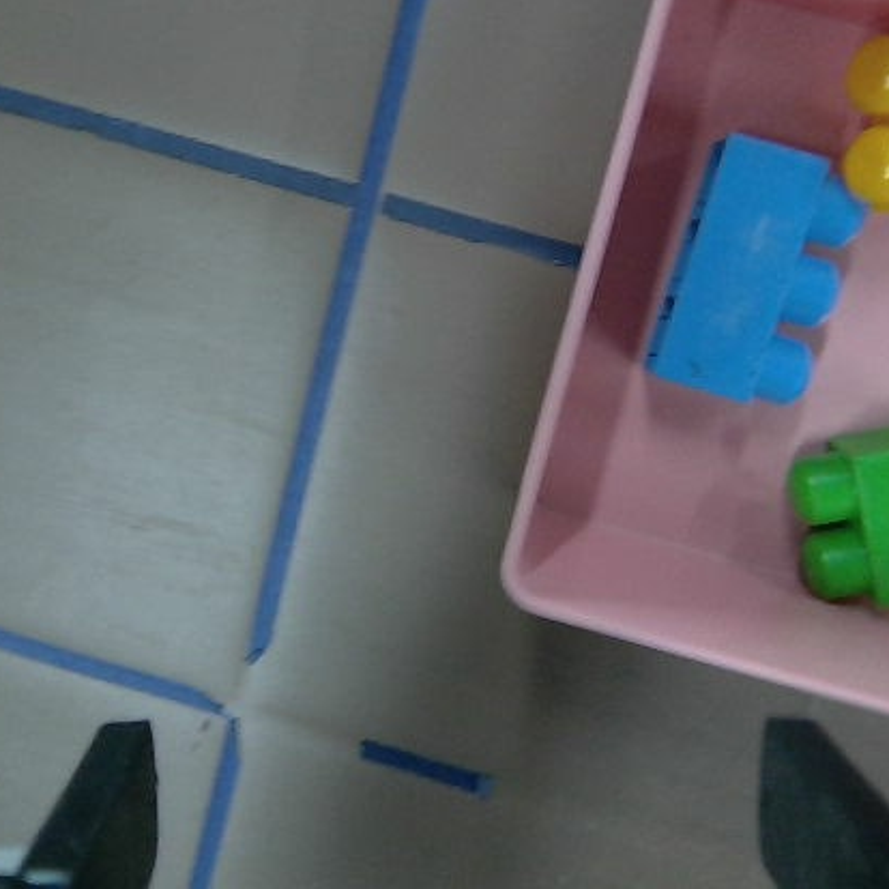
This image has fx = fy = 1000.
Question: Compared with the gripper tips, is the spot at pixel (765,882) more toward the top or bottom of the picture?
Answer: The spot at pixel (765,882) is nearer the bottom of the picture than the gripper tips.

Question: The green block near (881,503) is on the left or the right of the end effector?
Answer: Right, no doubt.

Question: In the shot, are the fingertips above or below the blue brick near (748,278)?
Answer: In the shot, the fingertips are below the blue brick near (748,278).

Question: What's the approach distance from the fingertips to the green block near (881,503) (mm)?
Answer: Roughly 219 millimetres.

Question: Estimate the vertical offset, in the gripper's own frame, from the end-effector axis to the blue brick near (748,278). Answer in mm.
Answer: Go 70 millimetres up.

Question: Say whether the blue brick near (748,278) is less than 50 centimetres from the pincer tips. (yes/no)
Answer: Yes

